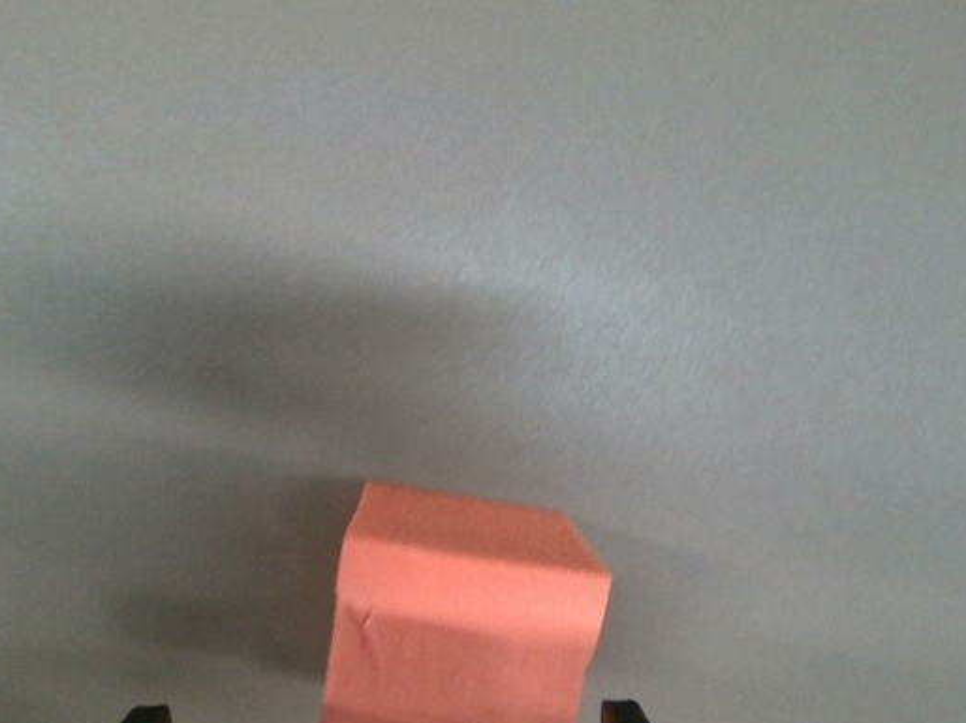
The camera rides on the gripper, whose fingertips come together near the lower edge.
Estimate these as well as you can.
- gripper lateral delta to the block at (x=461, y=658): right: 0.016 m
